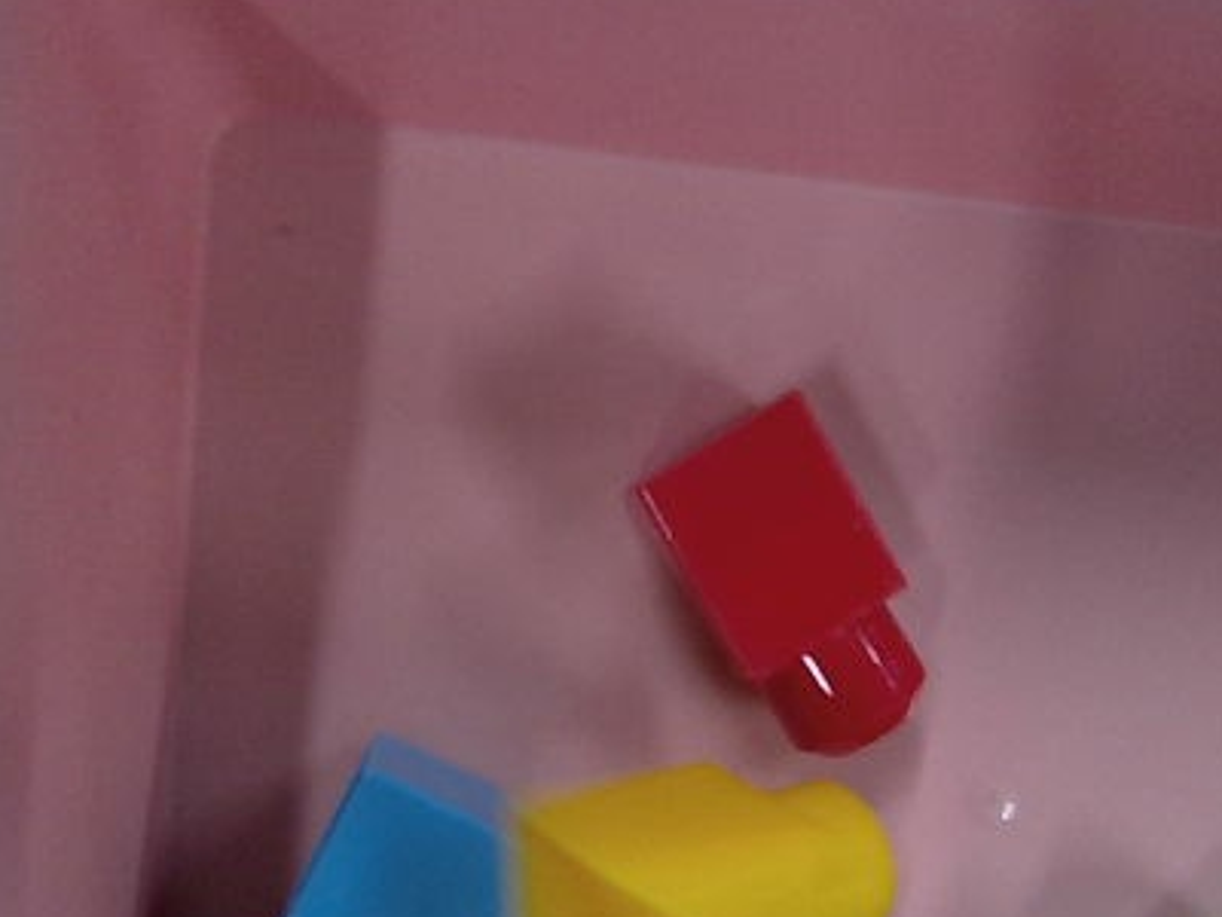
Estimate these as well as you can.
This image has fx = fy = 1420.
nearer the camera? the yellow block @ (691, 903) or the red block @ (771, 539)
The yellow block.
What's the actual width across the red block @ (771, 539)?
32 mm.
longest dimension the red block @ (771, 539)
59 mm.
